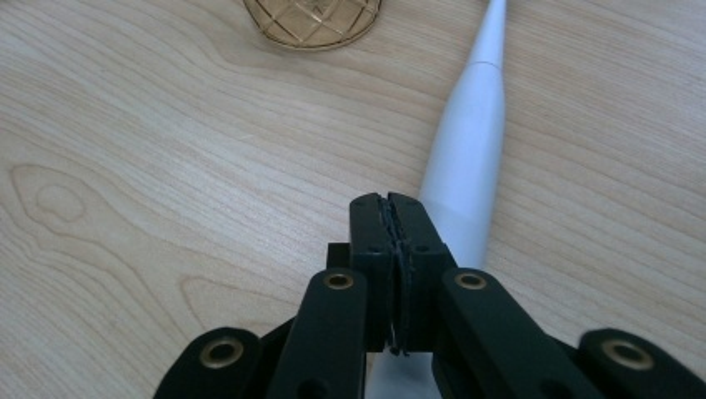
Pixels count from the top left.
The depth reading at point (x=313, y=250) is 0.13m.
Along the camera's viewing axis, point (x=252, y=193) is 0.14m out.
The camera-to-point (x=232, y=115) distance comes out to 0.16m.
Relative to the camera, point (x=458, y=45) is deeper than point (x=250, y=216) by 0.03m.
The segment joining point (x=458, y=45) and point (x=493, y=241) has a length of 0.10m.
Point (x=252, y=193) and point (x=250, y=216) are 0.01m apart.
